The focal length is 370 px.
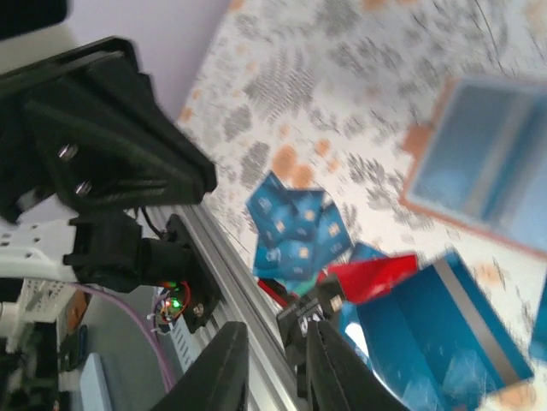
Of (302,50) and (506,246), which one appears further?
(302,50)

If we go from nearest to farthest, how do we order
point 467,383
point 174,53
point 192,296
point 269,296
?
point 467,383 → point 269,296 → point 192,296 → point 174,53

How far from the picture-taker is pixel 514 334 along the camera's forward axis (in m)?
0.211

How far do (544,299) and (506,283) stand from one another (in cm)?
2.1

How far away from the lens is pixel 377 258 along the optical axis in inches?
11.53

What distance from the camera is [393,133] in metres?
0.311

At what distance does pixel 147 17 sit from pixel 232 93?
222 millimetres

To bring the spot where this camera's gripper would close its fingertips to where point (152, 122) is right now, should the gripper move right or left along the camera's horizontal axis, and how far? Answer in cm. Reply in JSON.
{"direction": "left", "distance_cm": 5.6}

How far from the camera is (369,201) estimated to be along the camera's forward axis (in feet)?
1.026

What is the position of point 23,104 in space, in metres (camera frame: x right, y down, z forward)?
(-0.102, -0.041, 0.149)

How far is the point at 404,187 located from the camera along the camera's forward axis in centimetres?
28.7

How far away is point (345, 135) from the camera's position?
353 millimetres

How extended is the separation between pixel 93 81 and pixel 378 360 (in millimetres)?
252

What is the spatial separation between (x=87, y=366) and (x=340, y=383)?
2.508ft

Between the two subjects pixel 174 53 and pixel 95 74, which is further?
pixel 174 53

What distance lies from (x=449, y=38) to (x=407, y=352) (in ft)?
0.798

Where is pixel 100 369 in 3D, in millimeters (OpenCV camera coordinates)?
(-309, 293, 649)

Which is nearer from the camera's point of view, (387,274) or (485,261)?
(485,261)

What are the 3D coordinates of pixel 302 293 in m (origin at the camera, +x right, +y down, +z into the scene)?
(0.027, 0.082, 0.344)

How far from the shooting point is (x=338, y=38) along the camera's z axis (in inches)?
15.55

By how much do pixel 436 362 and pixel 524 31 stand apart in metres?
0.231

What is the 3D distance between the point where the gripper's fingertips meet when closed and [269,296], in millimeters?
293

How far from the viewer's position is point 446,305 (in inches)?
9.52

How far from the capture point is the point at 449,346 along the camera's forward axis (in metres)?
0.233

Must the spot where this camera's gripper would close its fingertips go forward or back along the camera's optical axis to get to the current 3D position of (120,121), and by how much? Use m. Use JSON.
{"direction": "forward", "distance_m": 0.060}

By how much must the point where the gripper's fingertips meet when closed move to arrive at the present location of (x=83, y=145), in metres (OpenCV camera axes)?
(-0.089, -0.062, 0.071)

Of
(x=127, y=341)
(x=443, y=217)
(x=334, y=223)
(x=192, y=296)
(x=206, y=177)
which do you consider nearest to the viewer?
(x=206, y=177)
